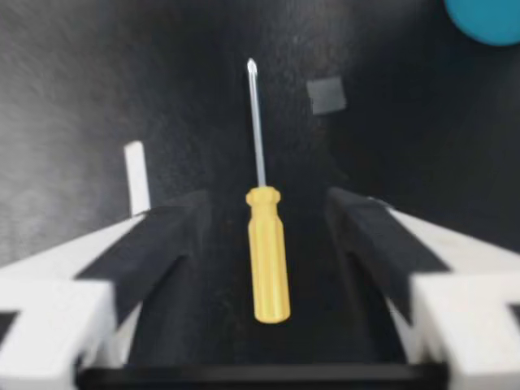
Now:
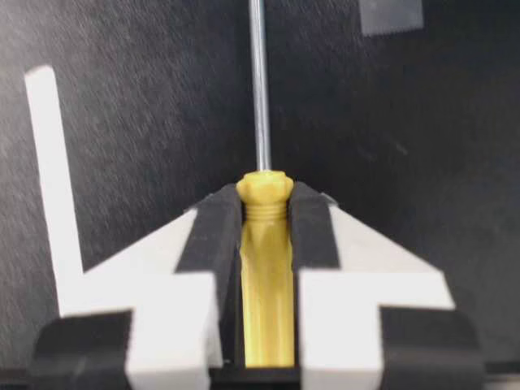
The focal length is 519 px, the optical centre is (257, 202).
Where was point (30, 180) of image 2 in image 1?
[125, 206]
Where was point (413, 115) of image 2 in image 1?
[348, 156]
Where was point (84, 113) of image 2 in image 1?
[158, 165]
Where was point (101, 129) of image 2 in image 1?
[168, 174]
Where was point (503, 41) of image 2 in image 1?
[394, 112]
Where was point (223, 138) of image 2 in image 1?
[238, 175]
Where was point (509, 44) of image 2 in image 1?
[397, 113]
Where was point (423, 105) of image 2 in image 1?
[353, 149]
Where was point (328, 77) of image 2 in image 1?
[296, 137]
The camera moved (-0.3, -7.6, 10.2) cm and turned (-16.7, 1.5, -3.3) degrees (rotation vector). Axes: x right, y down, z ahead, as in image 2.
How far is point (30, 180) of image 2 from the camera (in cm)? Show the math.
Match in image 1: (125, 206)
Lens distortion: small
With the camera's turn undone = (125, 206) rotated by (16.7, -1.5, 3.3) degrees = (109, 42)
Disparity in y = 42 - 180 = -138 px
Pixels from centre = 42 - 202 = -160 px
Depth = (focal length · move down - pixels from centre · move ahead) / disparity = (519 · (-7.6) - (-160) · 10.2) / (-138) = (-3944.4 - (-1632)) / (-138) = -2312.4 / (-138) = 16.8 cm
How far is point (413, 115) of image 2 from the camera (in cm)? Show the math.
Match in image 1: (348, 156)
Lens distortion: small
With the camera's turn undone = (348, 156) rotated by (16.7, -1.5, 3.3) degrees = (347, 1)
Disparity in y = 1 - 115 = -114 px
Pixels from centre = 1 - 202 = -201 px
Depth = (focal length · move down - pixels from centre · move ahead) / disparity = (519 · (-7.6) - (-201) · 10.2) / (-114) = (-3944.4 - (-2050.2)) / (-114) = -1894.2 / (-114) = 16.6 cm
